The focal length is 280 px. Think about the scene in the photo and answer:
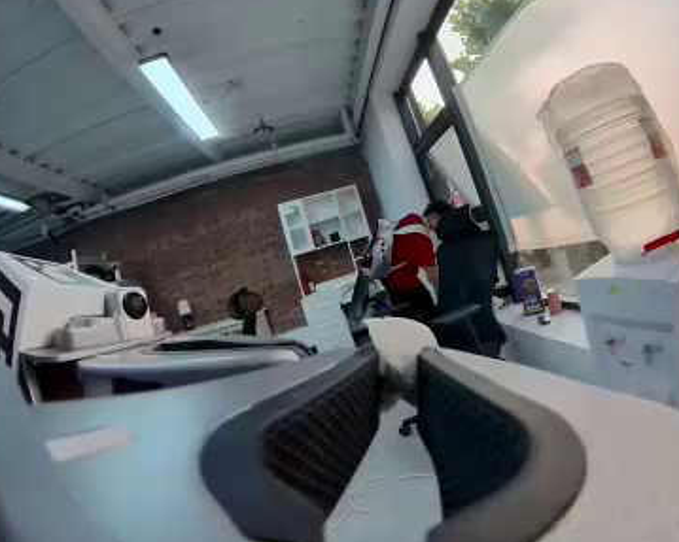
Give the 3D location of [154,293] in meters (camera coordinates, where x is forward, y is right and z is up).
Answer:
(3.488, -2.323, -0.350)

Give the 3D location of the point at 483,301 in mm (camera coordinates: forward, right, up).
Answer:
(1318, 700, -172)

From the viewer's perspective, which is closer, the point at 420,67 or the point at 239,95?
the point at 420,67

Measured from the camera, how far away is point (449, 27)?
1.406 m

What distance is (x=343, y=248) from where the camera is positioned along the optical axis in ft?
11.288

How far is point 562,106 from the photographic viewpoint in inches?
17.82

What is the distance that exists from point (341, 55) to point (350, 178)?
1.508m

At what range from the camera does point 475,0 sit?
3.506 ft

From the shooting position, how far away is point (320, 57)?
81.60 inches

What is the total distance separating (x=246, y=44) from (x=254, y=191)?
1.841m

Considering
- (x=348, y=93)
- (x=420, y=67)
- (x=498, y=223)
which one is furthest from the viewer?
(x=348, y=93)

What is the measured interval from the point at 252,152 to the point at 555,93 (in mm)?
3400

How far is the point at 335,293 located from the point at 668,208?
2834 mm

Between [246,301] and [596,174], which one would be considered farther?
[246,301]

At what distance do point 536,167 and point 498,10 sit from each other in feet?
3.003

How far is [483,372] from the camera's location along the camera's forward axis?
7.9 cm

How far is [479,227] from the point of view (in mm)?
1352

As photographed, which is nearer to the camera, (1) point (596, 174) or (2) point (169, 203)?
(1) point (596, 174)

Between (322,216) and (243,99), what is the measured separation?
153.2cm

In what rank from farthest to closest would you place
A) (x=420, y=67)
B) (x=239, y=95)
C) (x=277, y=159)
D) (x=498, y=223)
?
(x=277, y=159)
(x=239, y=95)
(x=420, y=67)
(x=498, y=223)

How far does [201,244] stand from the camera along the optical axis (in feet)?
11.359

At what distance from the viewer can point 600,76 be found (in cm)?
36.0

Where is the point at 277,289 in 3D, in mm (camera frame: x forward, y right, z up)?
(3529, -746, -233)
